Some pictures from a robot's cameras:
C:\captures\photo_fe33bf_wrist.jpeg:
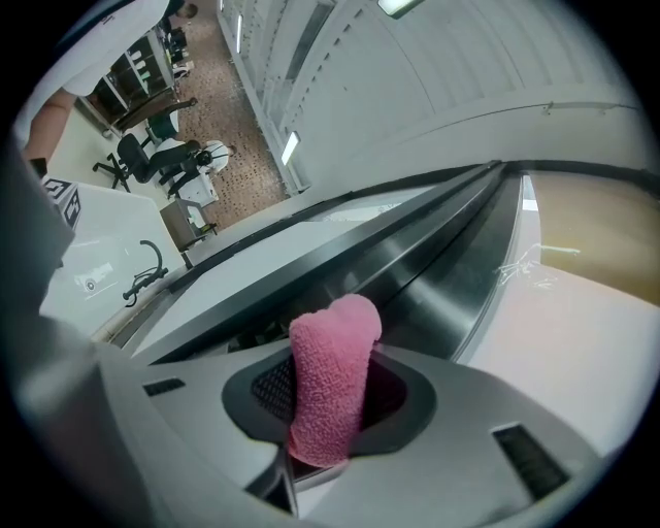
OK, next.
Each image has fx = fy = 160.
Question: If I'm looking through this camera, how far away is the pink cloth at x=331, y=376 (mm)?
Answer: 68

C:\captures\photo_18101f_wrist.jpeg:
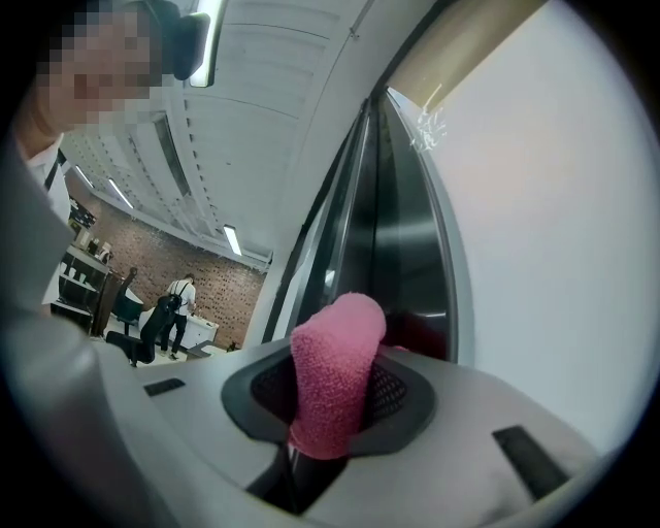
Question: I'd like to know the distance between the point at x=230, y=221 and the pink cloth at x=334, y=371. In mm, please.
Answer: 3586

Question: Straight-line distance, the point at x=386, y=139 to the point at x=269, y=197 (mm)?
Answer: 2127

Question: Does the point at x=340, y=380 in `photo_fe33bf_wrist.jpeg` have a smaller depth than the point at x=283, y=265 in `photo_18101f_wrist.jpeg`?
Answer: Yes.

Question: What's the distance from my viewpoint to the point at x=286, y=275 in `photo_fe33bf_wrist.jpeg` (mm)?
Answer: 176

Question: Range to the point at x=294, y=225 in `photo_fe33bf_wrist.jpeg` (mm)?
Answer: 1704

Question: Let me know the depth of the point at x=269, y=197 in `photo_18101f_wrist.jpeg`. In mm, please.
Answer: 2059

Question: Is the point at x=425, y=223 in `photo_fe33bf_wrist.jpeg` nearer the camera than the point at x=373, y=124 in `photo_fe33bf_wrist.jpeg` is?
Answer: Yes.

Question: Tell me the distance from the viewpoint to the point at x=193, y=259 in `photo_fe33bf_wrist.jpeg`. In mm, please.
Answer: 2136

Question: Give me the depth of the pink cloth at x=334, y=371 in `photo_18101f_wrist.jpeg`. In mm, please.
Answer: 63

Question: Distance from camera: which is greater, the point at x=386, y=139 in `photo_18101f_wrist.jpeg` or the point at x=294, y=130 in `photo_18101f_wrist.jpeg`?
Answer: point at x=294, y=130 in `photo_18101f_wrist.jpeg`

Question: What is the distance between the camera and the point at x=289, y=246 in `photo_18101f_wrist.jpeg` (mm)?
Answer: 2909

